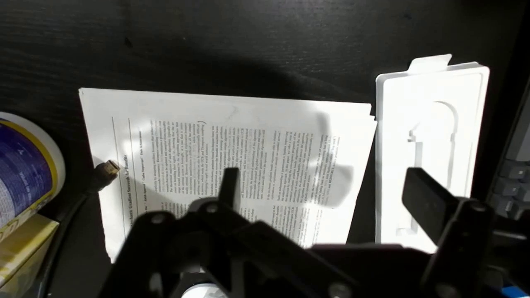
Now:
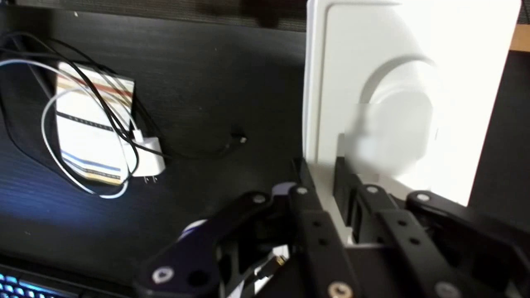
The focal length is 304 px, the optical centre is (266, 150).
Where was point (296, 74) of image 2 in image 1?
out of view
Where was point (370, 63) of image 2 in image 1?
out of view
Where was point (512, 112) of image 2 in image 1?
out of view
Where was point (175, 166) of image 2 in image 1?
out of view
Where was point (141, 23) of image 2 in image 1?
out of view
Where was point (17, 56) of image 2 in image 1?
out of view
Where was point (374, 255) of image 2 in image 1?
on the gripper
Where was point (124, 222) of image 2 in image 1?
out of view
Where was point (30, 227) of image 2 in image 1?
out of view
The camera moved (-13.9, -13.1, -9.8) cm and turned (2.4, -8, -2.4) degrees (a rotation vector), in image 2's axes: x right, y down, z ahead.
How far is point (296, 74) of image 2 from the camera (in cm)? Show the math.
Match in image 1: out of view, so can't triangulate
Estimated depth ≈ 34.8 cm
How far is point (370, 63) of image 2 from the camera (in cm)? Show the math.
Match in image 1: out of view, so can't triangulate
Estimated depth ≈ 15.4 cm
